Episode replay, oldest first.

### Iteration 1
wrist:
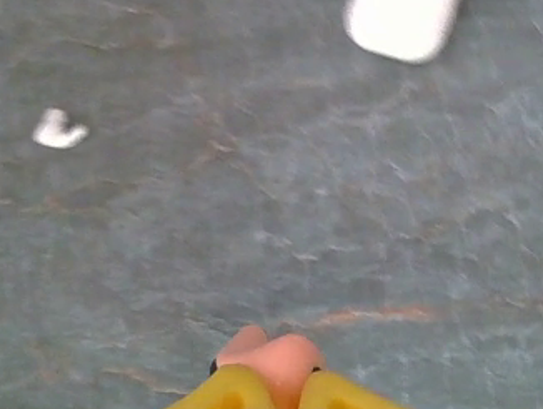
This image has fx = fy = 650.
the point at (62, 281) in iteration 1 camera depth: 39.2 cm
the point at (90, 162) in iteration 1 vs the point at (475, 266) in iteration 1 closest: The point at (475, 266) in iteration 1

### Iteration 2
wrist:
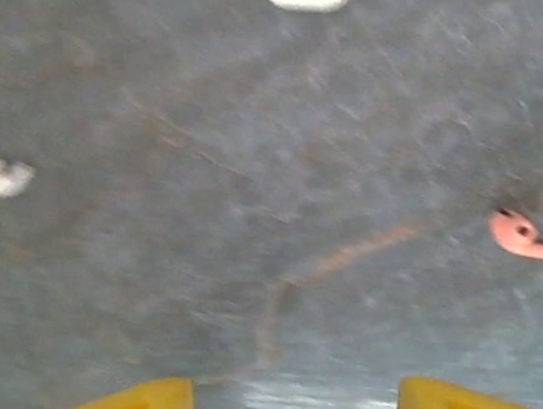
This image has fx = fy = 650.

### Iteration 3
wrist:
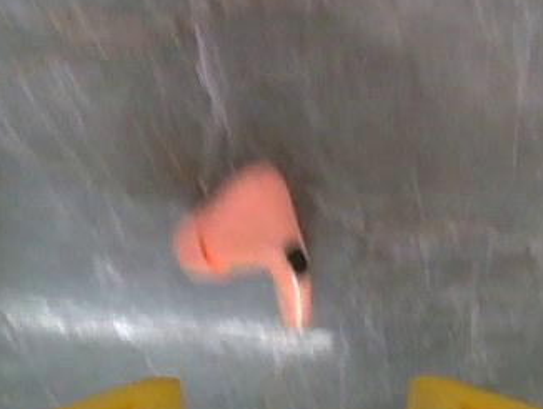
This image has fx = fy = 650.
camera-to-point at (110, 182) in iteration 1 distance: 37.2 cm
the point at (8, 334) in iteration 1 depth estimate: 41.5 cm
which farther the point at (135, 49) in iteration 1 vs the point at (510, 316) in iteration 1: The point at (135, 49) in iteration 1
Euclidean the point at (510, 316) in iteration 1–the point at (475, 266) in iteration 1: 2.3 cm
